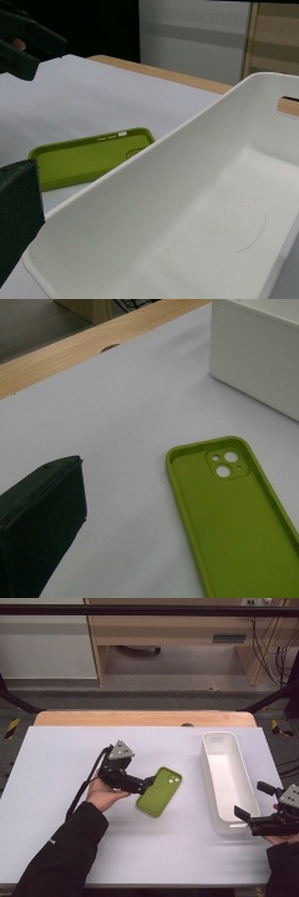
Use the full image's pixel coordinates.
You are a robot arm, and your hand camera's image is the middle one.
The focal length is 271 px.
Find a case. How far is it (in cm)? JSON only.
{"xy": [239, 510], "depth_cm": 21.2}
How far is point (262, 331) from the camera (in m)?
0.238
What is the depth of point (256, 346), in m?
0.251
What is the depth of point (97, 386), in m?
0.302
